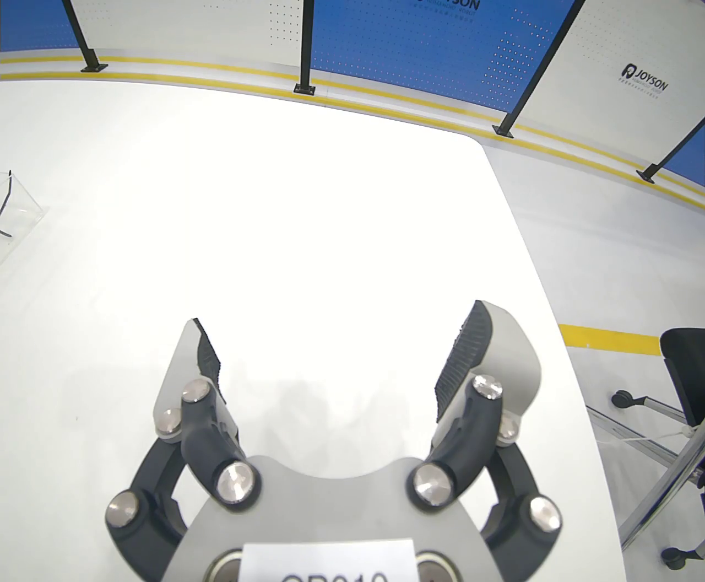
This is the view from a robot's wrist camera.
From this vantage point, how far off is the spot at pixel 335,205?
0.287 meters from the camera.
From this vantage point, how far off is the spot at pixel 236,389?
0.178 meters from the camera.
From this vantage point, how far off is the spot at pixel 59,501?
0.132 meters from the camera.
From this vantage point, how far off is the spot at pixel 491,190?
0.352 meters from the camera.
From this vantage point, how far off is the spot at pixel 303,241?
0.254 meters from the camera.
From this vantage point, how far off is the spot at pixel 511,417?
0.075 meters from the camera.
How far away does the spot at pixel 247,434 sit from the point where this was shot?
I'd say 0.165 meters.
